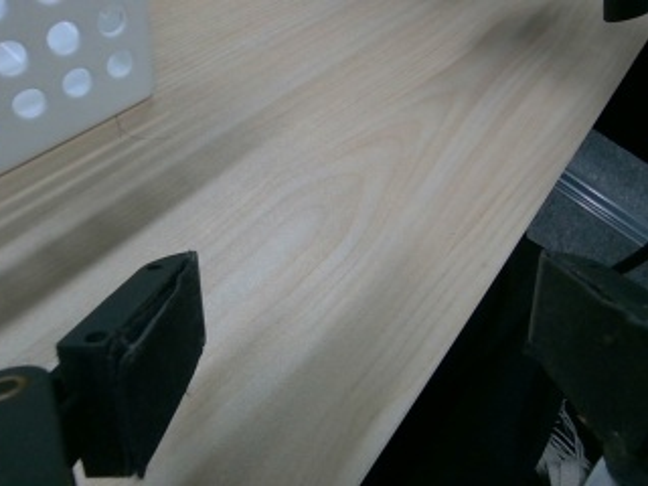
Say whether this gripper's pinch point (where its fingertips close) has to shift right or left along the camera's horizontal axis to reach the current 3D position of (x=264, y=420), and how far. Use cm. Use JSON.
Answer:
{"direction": "left", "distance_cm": 2.8}

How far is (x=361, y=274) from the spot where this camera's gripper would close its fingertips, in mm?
31

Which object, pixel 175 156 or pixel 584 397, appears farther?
pixel 175 156

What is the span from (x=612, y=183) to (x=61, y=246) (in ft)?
4.170

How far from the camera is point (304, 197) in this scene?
0.155 meters

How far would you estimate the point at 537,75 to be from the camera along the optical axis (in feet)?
0.766

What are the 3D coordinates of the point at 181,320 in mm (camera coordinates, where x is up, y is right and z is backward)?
(-15, -27, -83)

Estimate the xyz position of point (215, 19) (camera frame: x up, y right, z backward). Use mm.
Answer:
(101, -49, -198)

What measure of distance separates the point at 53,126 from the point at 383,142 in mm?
116

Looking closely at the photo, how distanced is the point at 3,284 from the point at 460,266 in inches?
5.46

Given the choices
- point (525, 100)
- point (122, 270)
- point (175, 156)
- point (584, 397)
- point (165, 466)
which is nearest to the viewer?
point (584, 397)

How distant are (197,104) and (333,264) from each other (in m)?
0.082

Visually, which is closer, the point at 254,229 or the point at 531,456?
the point at 254,229

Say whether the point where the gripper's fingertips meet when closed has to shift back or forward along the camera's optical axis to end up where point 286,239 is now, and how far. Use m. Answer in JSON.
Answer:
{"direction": "forward", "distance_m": 0.032}

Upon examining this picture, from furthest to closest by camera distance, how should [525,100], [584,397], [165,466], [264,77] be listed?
[525,100] → [264,77] → [165,466] → [584,397]

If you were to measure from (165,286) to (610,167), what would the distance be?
4.335ft

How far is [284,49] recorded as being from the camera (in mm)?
197

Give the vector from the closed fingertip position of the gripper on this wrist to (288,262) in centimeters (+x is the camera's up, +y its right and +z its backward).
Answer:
(0.0, -2.4, -2.8)

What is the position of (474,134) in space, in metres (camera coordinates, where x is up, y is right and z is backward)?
(0.049, 0.068, -0.195)

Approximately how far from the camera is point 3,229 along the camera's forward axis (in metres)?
0.125

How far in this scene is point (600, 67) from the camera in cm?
25.3

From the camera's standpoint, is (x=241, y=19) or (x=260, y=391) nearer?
(x=260, y=391)

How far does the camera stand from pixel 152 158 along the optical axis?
149 millimetres

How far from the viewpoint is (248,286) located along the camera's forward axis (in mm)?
132

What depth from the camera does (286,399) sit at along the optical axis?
0.384 ft

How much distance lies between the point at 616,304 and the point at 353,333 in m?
0.076

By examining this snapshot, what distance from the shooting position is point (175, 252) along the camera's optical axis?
0.437 feet
